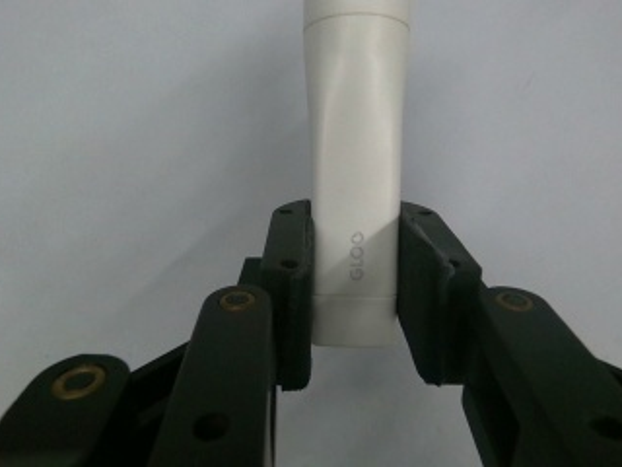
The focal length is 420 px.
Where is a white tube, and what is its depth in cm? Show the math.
Location: (354, 28)
Opposite edges: (315, 173), (399, 173)
Apparent span = 399 − 315 = 84 px
Actual span ≈ 1.9 cm
Depth = focal length × actual span / apparent span = 420 × 1.9 / 84 = 9.5 cm
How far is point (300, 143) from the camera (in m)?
0.137
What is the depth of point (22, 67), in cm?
13.8
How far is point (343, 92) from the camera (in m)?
0.090
